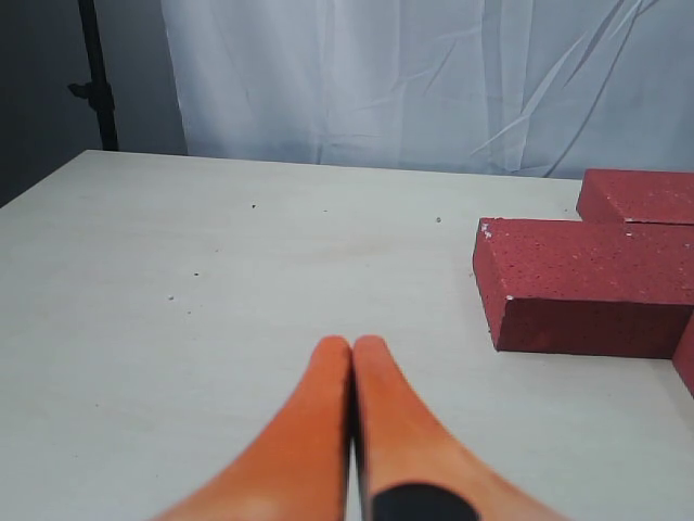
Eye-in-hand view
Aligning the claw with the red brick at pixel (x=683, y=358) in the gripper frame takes 9.3 inches right and 5.6 inches down.
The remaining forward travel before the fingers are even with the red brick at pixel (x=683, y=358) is 8.9 inches.
